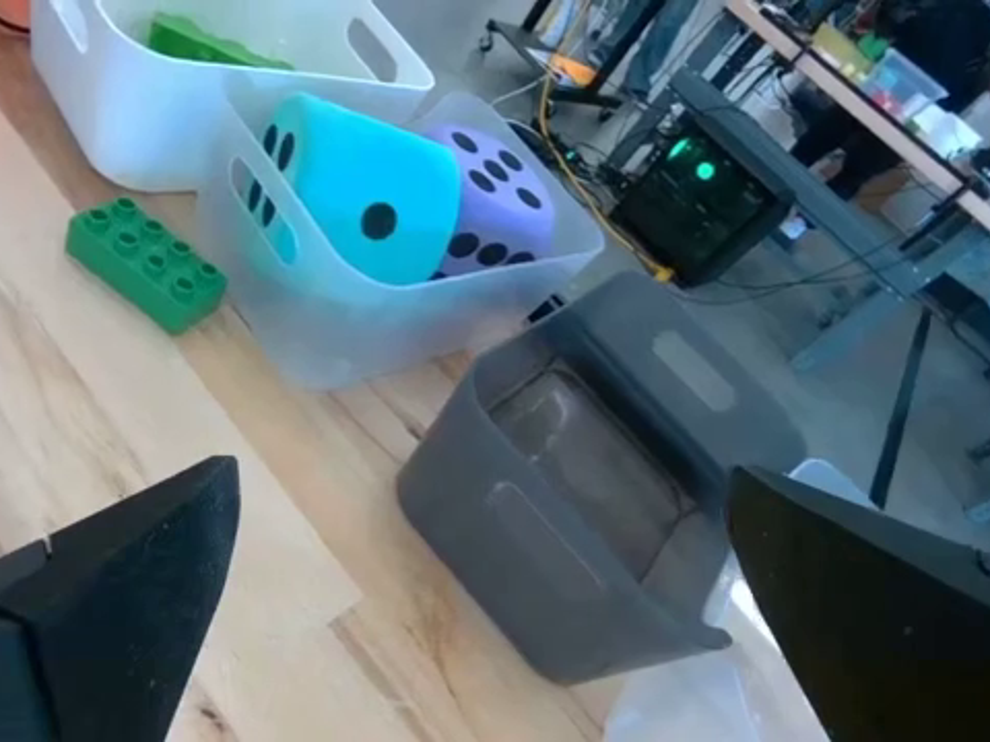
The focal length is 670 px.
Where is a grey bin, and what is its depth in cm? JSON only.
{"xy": [603, 421], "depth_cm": 41.7}
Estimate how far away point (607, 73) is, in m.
3.216
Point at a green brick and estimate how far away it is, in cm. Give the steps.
Pixel: (126, 248)
Edges: (82, 212), (208, 312)
Size in pixels = sqrt((208 - 82)^2 + (312 - 212)^2) = 161 px
Real size: about 6.7 cm
Distance = focal length * real size / size in pixels = 670 * 6.7 / 161 = 27.9 cm
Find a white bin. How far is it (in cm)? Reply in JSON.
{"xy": [137, 95], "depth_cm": 29.8}
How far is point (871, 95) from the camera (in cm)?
249.2
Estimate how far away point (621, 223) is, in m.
2.833
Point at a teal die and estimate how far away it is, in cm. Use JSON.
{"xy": [370, 174], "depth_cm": 28.5}
